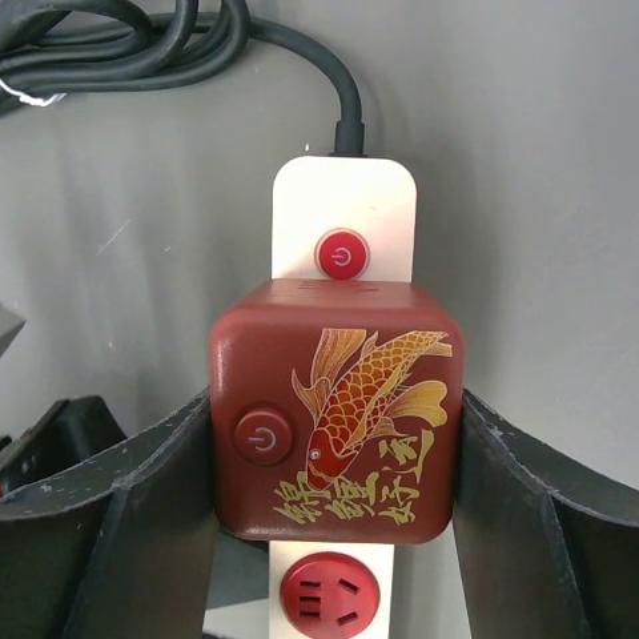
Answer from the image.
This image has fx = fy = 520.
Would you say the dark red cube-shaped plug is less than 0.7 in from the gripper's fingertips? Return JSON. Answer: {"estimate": false}
